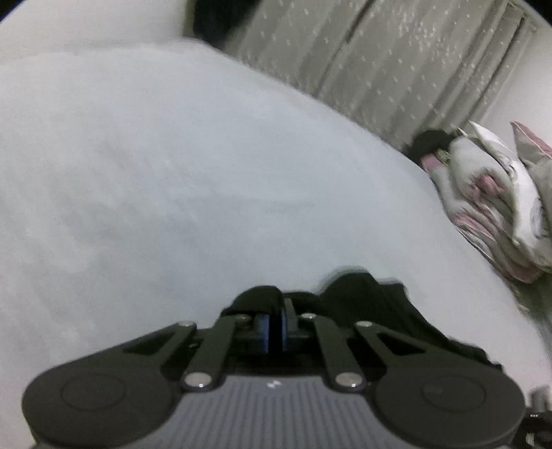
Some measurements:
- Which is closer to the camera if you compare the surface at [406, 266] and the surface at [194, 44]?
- The surface at [406, 266]
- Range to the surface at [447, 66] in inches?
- 53.8 inches
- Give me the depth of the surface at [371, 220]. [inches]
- 14.6 inches
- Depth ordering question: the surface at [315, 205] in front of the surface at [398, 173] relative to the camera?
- Yep
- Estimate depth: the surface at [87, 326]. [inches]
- 4.4 inches
